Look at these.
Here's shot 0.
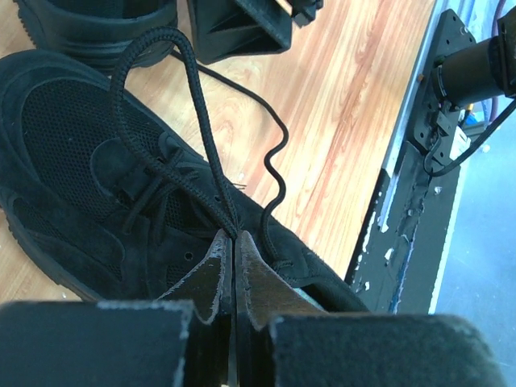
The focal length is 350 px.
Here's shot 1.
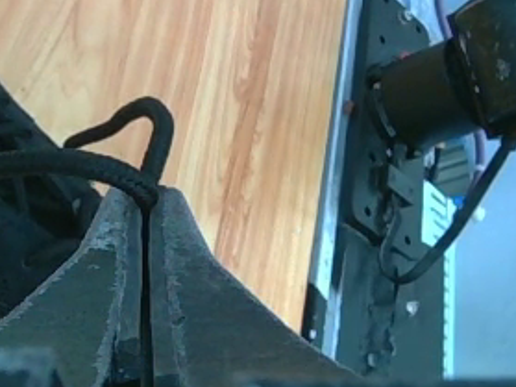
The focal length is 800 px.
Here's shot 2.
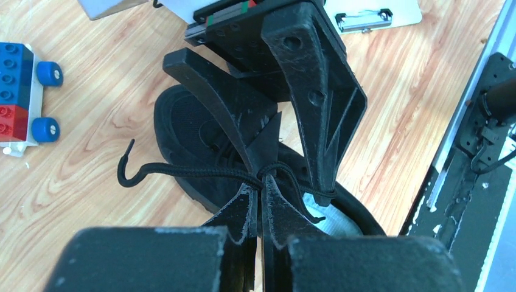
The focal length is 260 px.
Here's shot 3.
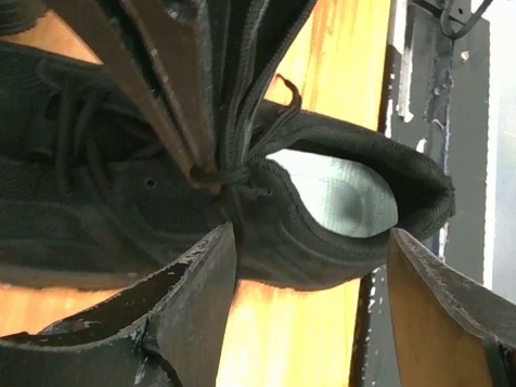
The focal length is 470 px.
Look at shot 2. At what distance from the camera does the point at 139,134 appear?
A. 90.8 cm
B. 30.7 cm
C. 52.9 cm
B. 30.7 cm
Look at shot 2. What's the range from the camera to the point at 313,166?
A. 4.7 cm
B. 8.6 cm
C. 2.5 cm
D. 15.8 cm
D. 15.8 cm
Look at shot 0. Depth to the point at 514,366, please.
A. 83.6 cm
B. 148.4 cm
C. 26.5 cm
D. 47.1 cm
D. 47.1 cm
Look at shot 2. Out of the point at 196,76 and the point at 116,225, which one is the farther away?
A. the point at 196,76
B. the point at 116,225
B. the point at 116,225
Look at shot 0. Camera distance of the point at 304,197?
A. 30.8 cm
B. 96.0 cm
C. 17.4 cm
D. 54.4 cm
A. 30.8 cm
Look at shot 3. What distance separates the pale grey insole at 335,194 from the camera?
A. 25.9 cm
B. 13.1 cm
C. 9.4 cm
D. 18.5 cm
A. 25.9 cm
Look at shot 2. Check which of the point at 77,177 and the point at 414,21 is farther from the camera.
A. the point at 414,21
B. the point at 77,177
A. the point at 414,21
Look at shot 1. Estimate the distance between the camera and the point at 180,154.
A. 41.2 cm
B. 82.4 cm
A. 41.2 cm
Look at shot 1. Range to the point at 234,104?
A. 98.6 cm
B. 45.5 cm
B. 45.5 cm
